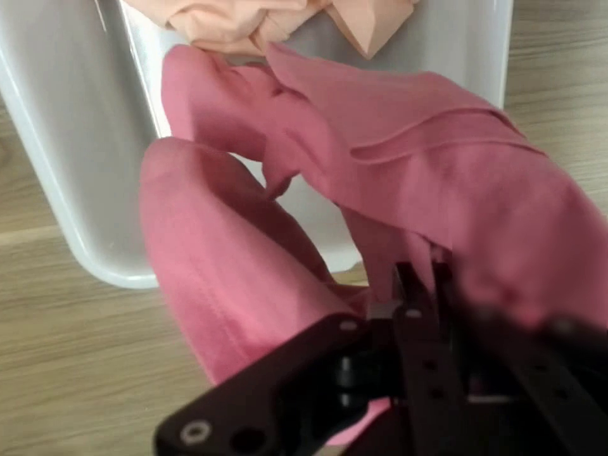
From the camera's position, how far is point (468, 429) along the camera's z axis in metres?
0.07

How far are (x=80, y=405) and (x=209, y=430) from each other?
20.35 inches

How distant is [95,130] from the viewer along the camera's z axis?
32.2cm

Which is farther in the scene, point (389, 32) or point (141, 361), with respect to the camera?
point (141, 361)

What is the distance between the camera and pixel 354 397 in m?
0.12

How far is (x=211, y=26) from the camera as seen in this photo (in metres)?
0.27

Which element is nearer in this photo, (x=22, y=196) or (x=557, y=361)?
(x=557, y=361)

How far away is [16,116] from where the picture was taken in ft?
0.85

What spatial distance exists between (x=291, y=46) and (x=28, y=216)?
0.26m

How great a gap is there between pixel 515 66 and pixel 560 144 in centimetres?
8.4

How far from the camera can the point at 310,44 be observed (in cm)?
33.4

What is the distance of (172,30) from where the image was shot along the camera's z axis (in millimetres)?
320

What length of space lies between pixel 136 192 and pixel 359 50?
0.20 m

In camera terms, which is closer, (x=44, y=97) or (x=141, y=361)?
(x=44, y=97)

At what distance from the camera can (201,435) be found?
3.35 inches

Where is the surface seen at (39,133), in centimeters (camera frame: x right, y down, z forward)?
(-14.5, -5.2, 26.7)

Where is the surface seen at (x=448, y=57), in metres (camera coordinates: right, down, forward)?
(0.093, -0.110, 0.294)
